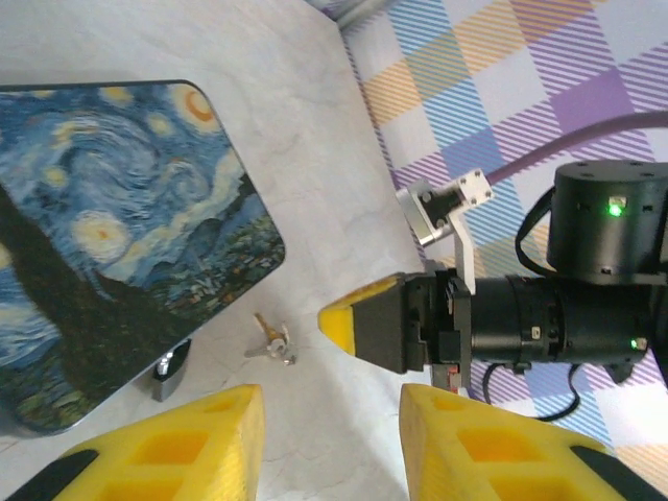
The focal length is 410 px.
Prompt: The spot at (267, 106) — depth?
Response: It's about 45.0 centimetres away.

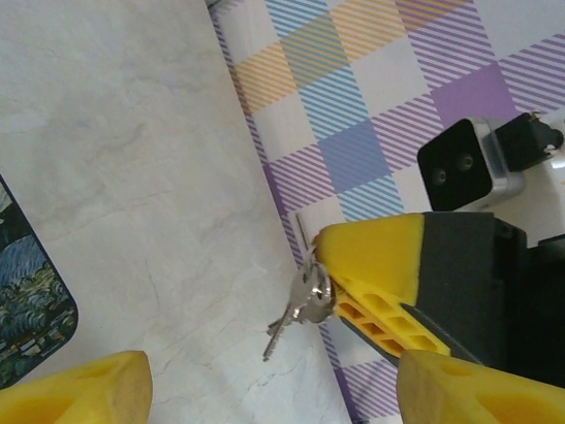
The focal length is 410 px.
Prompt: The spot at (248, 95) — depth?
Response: It's about 67.7 centimetres away.

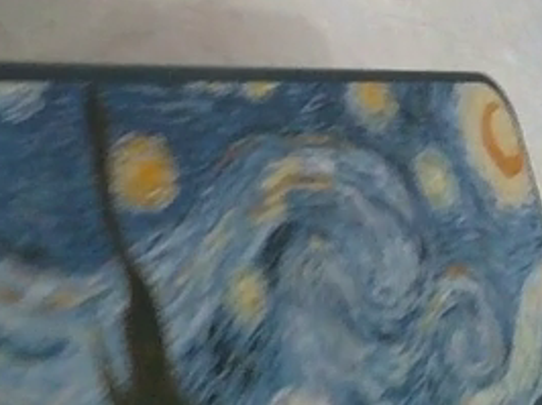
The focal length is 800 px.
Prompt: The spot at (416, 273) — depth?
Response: It's about 17.3 centimetres away.

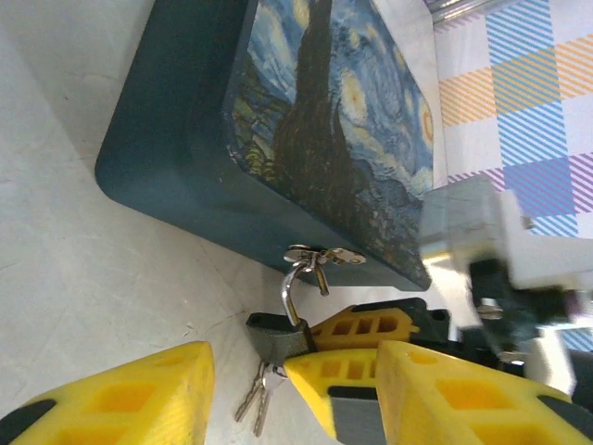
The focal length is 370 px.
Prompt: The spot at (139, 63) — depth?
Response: It's about 14.5 centimetres away.

